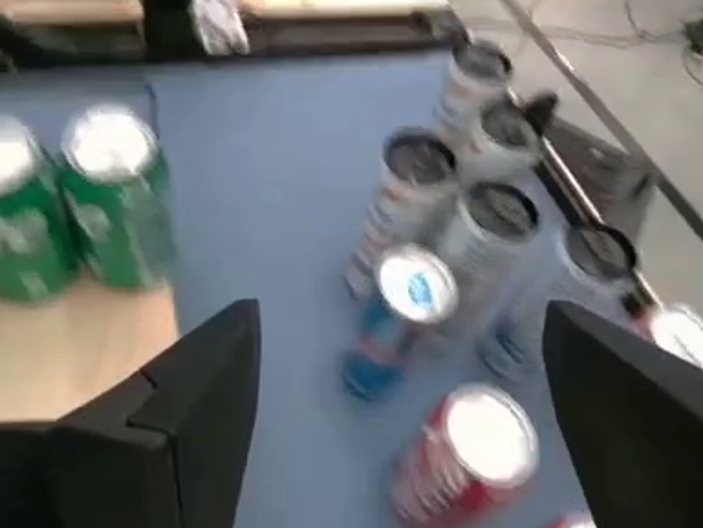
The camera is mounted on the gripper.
Which way should the gripper move sideways to bump into the red can at (469,442), left or right, from the camera's view? right
Is a left pan the correct fix for the red can at (469,442) being off-centre? no
Reading the image from its top edge downward, does the red can at (469,442) come after the blue can at (401,316)? yes
Which is safer from a crop that removes the top part of the photo, the red can at (469,442) or the blue can at (401,316)? the red can
